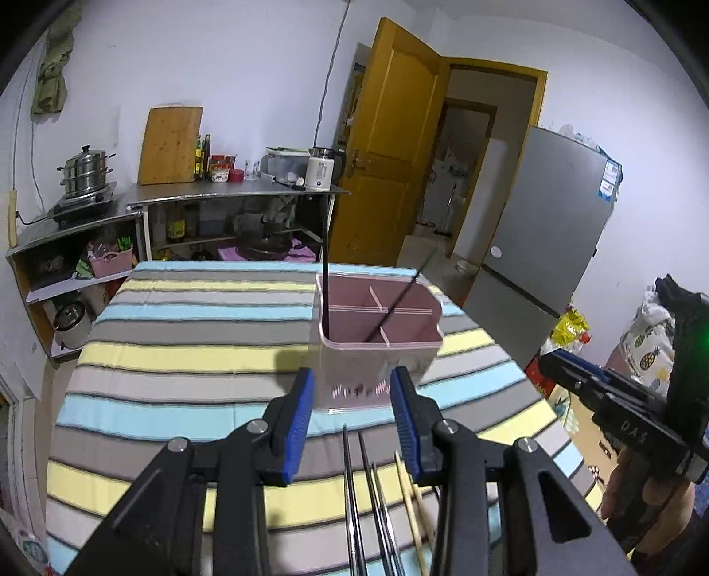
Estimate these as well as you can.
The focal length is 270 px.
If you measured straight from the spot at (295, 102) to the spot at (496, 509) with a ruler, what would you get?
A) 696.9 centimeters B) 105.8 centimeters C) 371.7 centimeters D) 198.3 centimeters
D)
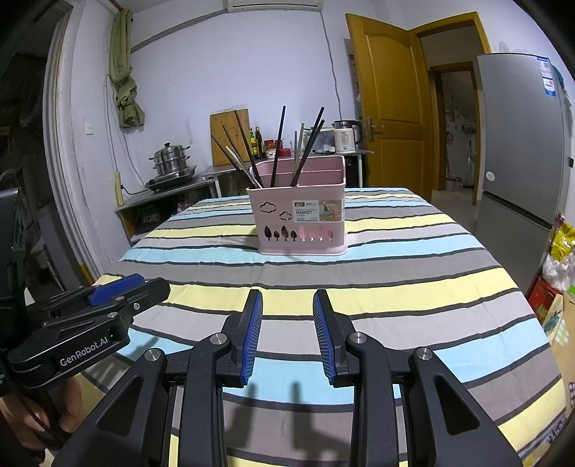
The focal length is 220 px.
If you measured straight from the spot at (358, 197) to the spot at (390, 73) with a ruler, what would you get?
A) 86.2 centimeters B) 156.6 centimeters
B)
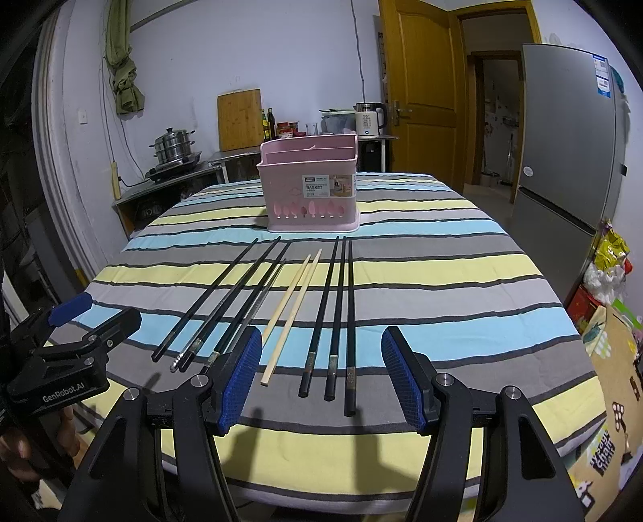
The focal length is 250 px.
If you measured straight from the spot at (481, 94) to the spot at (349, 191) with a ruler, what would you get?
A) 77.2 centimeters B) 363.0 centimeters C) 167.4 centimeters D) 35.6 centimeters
B)
